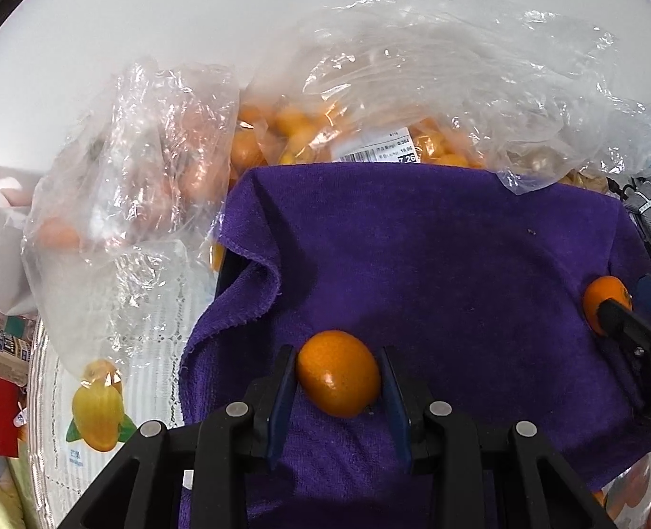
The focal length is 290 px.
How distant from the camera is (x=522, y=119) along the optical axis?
0.555 ft

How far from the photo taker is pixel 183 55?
0.613 feet

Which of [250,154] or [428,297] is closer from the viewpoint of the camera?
[428,297]

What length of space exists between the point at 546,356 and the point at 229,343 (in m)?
0.179

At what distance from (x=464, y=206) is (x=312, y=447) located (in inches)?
6.70

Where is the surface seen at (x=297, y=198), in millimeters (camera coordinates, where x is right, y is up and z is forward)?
(-18, 41, 176)

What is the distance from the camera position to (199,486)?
4.5 centimetres

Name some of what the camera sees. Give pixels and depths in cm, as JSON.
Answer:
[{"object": "draped purple terry towel", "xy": [437, 258], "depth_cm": 17.0}]

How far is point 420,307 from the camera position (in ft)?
0.510

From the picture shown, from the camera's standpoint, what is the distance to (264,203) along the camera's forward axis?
0.171 meters

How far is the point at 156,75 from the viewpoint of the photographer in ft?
0.479

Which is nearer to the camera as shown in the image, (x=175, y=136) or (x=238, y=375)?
(x=238, y=375)

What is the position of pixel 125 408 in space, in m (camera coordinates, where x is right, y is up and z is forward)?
(-0.125, -0.086, 0.132)

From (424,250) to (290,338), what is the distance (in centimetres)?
9.6

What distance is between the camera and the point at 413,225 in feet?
0.594

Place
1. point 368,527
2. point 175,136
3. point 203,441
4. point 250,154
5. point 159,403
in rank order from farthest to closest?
point 250,154, point 175,136, point 159,403, point 368,527, point 203,441

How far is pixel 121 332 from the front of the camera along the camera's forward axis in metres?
0.158

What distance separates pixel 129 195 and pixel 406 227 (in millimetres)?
185
